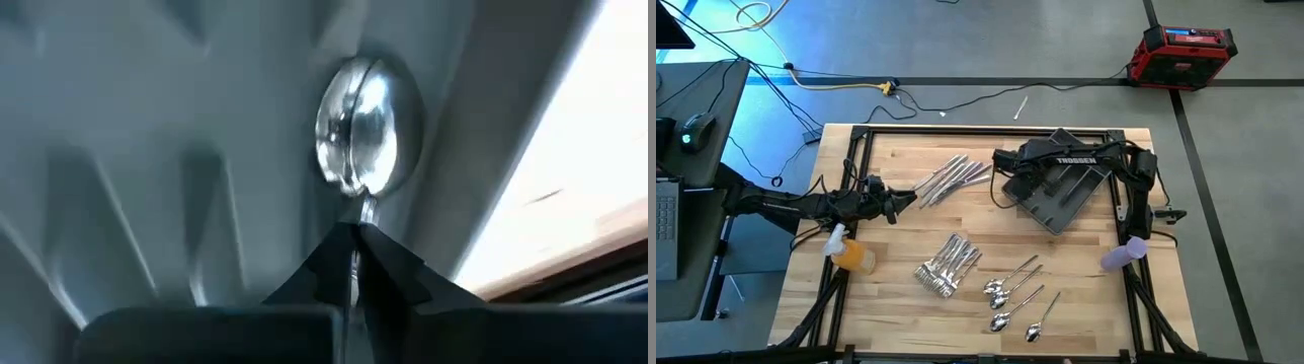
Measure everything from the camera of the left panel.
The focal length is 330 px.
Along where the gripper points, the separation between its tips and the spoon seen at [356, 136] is 4.2 cm.
